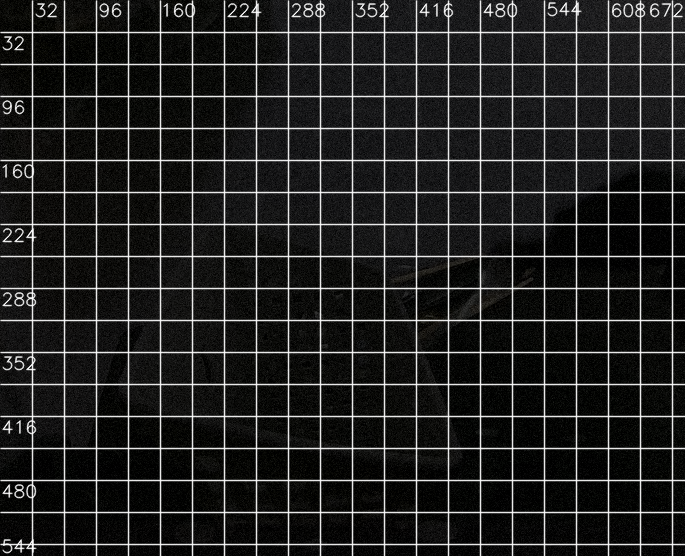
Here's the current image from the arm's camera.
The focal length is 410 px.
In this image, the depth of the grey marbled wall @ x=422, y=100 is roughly 41.7 centimeters.
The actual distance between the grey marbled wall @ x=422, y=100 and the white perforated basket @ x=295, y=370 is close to 34.6 centimeters.
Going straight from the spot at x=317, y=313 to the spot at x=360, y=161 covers 28.1 centimeters.
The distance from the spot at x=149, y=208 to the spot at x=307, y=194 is 16.7 centimeters.
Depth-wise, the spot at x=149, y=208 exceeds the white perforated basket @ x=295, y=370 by 19.3 centimeters.
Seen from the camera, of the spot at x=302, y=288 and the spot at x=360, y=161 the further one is the spot at x=360, y=161.
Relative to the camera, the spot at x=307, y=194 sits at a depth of 42.8 centimeters.
